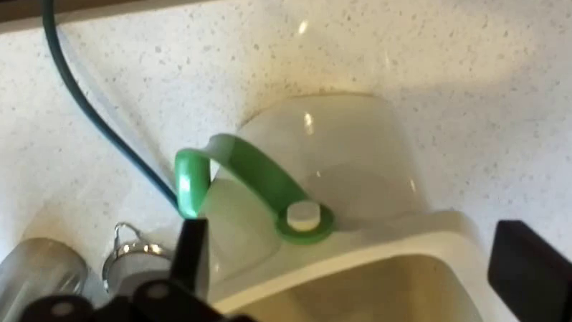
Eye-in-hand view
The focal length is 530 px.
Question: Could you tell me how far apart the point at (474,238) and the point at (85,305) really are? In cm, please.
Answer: 17.0

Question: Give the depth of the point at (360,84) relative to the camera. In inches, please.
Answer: 15.8

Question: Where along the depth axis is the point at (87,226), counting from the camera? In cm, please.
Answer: 49.6

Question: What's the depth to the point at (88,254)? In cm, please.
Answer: 51.7

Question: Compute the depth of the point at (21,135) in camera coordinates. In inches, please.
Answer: 17.4

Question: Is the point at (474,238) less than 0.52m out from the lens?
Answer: Yes

